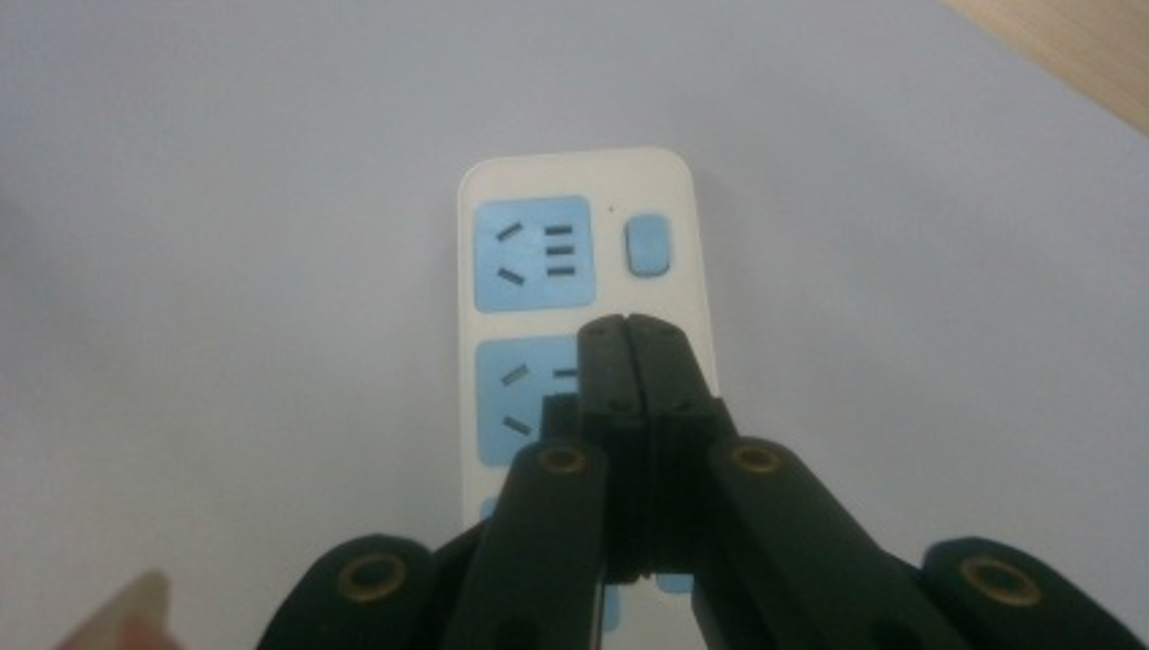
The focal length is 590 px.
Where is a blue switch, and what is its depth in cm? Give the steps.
Location: (649, 245)
Edges: (645, 214), (651, 273)
Apparent size = sqrt((651 - 645)^2 + (273 - 214)^2) = 59 px
Real size: about 1.8 cm
Depth = focal length * real size / apparent size = 590 * 1.8 / 59 = 18.0 cm
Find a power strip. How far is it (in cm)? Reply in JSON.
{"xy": [567, 245], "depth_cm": 17.2}
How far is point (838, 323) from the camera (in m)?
0.196
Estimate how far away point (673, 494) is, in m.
0.082
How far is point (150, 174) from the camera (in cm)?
21.2
